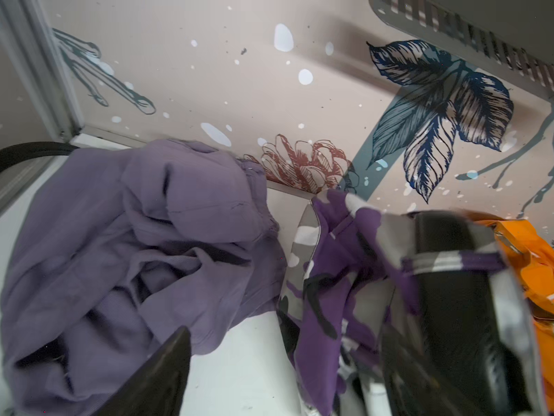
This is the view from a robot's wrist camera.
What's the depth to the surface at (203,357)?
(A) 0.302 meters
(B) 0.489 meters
A
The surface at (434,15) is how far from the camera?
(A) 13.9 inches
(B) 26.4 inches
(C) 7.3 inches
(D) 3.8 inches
C
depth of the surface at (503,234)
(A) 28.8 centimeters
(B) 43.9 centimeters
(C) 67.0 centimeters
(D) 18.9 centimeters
B
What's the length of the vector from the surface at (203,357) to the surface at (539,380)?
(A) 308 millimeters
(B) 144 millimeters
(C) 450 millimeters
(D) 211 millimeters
A
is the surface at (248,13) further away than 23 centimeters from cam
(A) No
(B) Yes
B
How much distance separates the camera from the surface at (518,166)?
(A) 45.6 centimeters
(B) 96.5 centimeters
A
